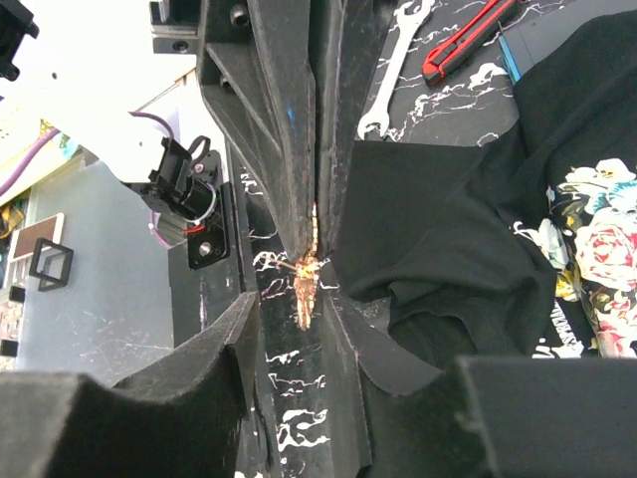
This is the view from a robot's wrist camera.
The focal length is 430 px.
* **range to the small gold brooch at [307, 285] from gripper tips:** 1.1 cm
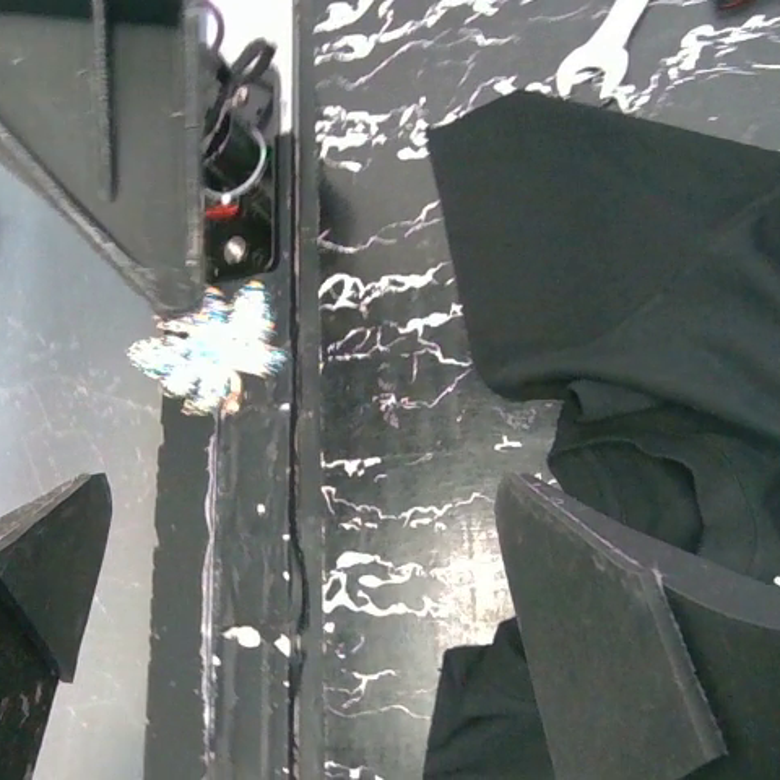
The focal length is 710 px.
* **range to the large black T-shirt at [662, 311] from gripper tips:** 34.5 cm
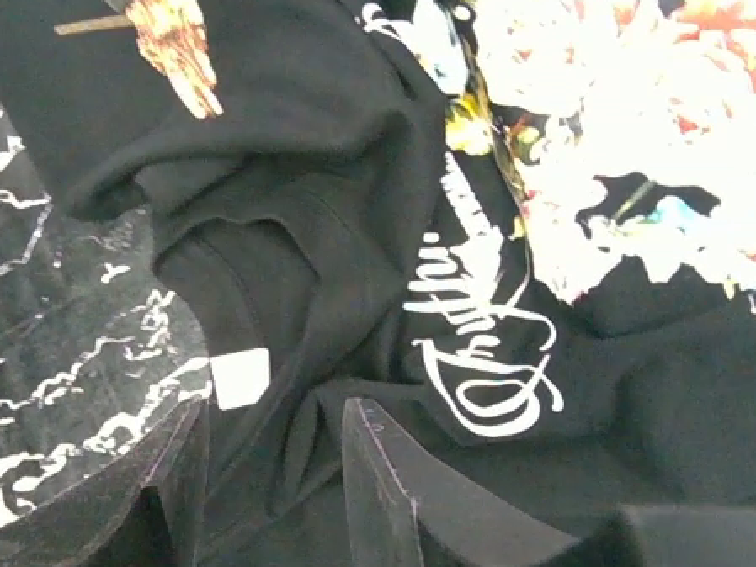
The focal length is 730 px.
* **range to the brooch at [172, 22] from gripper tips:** 7.6 cm
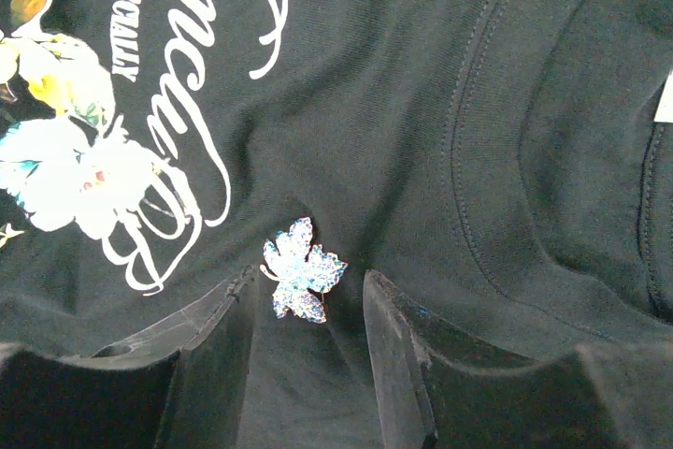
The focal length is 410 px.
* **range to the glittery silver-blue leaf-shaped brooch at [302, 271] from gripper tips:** 1.1 cm
